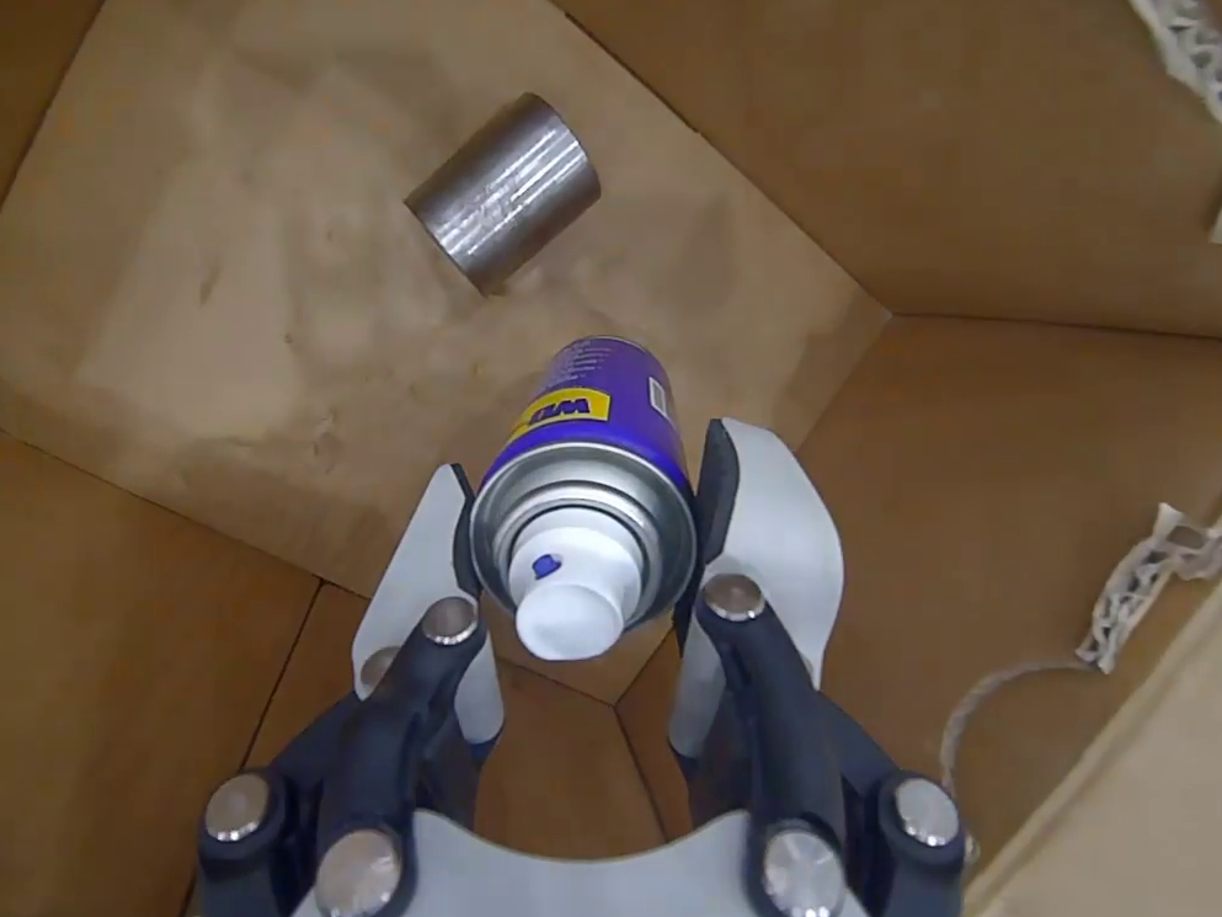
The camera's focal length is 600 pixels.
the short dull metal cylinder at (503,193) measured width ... 5.5 cm
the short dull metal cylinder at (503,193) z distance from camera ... 18.3 cm
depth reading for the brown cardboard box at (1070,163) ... 12.5 cm
